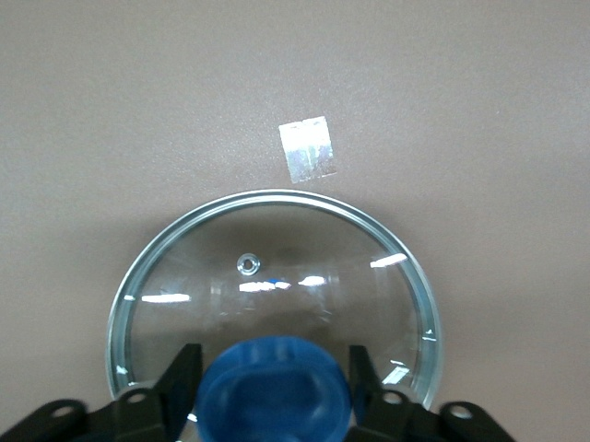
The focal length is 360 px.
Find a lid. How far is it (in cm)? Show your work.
Location: (261, 262)
Endpoints: (119, 289), (433, 301)
Apparent size = sqrt((433 - 119)**2 + (301 - 289)**2) = 314 px
Real size ~ 16.2 cm
Distance = focal length * real size / apparent size = 360 * 16.2 / 314 = 18.6 cm
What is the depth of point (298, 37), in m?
0.177
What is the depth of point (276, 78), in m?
0.178
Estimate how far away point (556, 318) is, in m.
0.199
